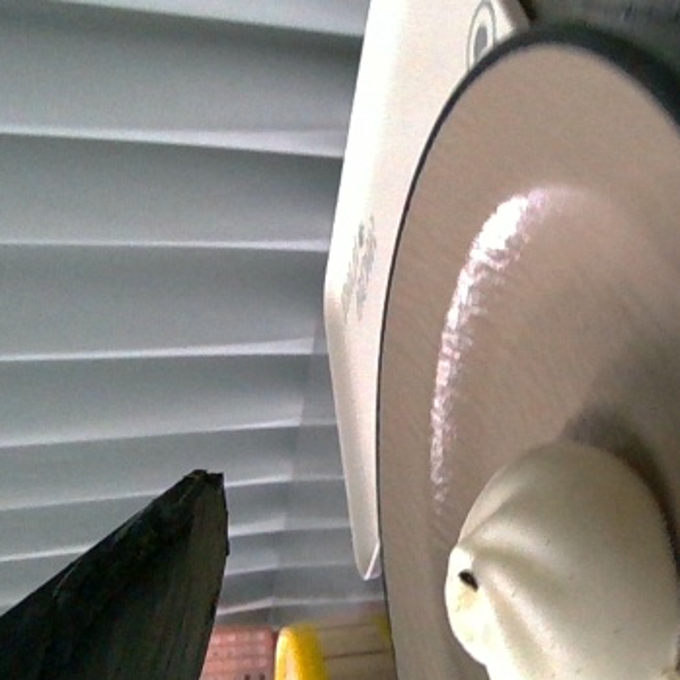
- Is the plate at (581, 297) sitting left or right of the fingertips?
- Right
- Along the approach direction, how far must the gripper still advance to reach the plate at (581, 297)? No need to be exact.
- 0.09 m
